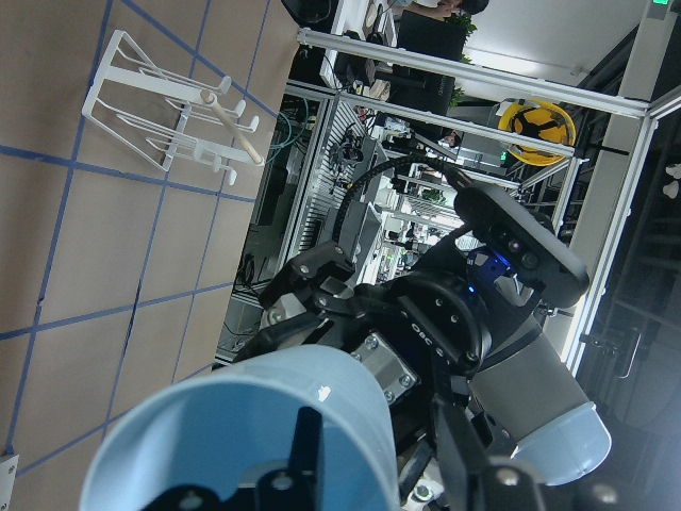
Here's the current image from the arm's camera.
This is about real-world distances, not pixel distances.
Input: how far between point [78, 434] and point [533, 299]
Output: 88.7 centimeters
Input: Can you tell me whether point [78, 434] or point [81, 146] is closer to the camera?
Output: Point [81, 146]
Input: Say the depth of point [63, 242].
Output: 70.6 centimeters
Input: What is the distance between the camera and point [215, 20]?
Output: 92.1 centimeters
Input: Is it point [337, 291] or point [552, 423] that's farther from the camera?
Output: Point [552, 423]
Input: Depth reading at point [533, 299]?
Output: 27.3 centimeters
